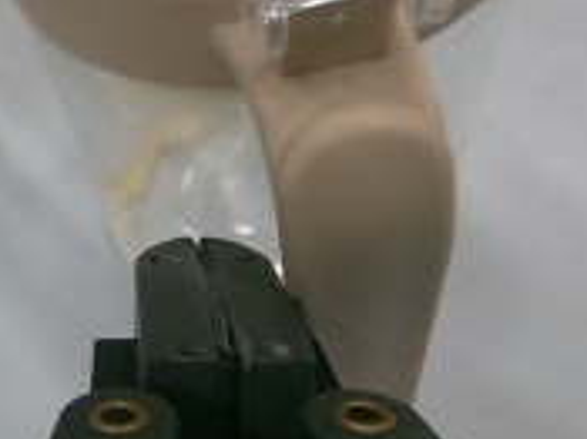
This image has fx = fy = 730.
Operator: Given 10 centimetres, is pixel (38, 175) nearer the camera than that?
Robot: No.
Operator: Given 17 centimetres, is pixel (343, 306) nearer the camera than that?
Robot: Yes.
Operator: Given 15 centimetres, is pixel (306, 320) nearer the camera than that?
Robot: Yes.
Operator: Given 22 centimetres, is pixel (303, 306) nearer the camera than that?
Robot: Yes.
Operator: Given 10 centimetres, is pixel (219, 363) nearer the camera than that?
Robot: Yes.
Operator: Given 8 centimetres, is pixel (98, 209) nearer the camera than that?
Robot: No.
